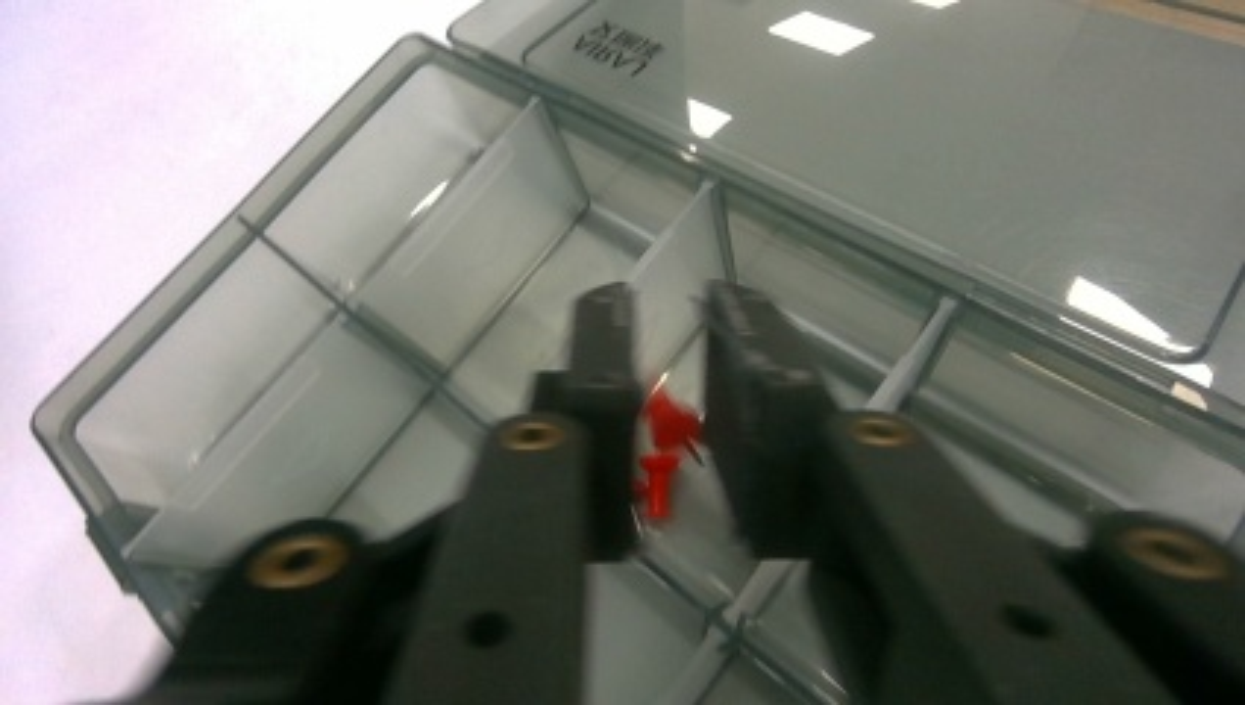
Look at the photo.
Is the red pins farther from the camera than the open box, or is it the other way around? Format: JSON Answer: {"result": "open box"}
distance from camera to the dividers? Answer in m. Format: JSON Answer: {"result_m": 0.160}
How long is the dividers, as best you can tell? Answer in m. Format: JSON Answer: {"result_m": 0.058}
